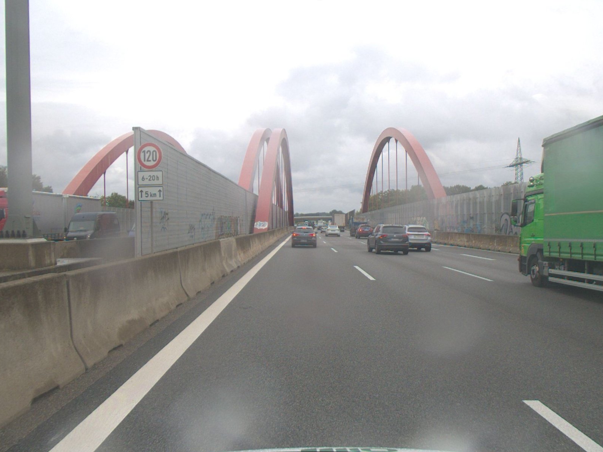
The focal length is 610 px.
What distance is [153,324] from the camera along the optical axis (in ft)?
30.3

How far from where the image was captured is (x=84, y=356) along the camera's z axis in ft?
21.1

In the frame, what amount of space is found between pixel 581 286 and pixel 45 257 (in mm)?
12518

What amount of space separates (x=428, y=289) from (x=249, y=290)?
4332 mm

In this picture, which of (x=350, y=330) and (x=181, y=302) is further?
(x=181, y=302)

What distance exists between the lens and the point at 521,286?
15.8 metres

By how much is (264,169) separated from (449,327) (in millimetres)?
64986

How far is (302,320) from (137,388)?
174 inches

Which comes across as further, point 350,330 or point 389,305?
point 389,305

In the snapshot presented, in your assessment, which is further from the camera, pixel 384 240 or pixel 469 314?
pixel 384 240

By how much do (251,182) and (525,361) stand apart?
6401 cm

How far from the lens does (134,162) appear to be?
56.8ft

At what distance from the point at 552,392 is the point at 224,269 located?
13.2 m

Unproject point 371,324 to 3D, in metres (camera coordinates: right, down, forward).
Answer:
(1.11, 1.49, 9.60)

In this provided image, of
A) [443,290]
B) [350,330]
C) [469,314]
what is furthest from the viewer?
[443,290]

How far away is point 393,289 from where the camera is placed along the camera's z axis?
586 inches

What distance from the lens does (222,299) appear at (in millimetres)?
12499

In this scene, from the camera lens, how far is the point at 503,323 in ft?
31.7

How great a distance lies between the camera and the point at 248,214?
5818 centimetres

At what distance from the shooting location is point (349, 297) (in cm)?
1298

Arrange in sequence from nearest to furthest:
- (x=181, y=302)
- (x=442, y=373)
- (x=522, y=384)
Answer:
(x=522, y=384)
(x=442, y=373)
(x=181, y=302)

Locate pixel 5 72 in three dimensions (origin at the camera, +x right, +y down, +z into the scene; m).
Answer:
(-6.96, -3.45, 14.48)

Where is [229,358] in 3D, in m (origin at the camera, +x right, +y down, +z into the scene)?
(-0.82, 1.46, 7.03)
